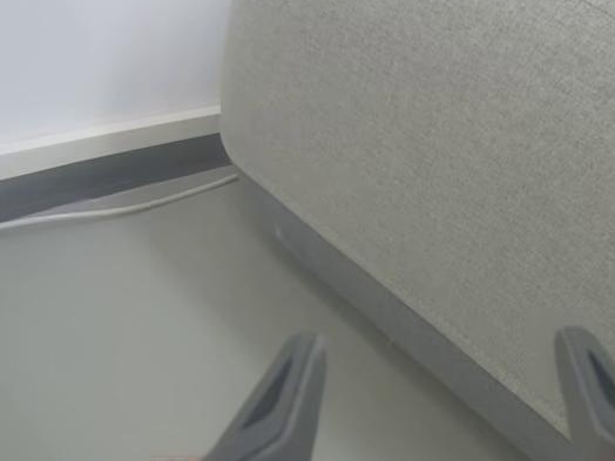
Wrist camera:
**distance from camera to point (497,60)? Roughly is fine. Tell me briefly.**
Measured from the camera, point (497,60) is 0.30 m away.

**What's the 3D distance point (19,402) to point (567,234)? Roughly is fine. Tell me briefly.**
The direct distance between point (19,402) and point (567,234) works out to 0.38 m.

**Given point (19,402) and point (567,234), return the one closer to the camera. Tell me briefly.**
The nearer to the camera, of point (19,402) and point (567,234), is point (567,234).

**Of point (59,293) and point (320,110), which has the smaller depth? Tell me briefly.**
Between point (59,293) and point (320,110), the one closer to the camera is point (320,110).

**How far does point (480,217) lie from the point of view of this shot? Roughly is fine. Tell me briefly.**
Point (480,217) has a depth from the camera of 0.32 m.

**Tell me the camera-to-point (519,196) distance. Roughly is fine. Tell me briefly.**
Point (519,196) appears at a camera distance of 0.30 m.

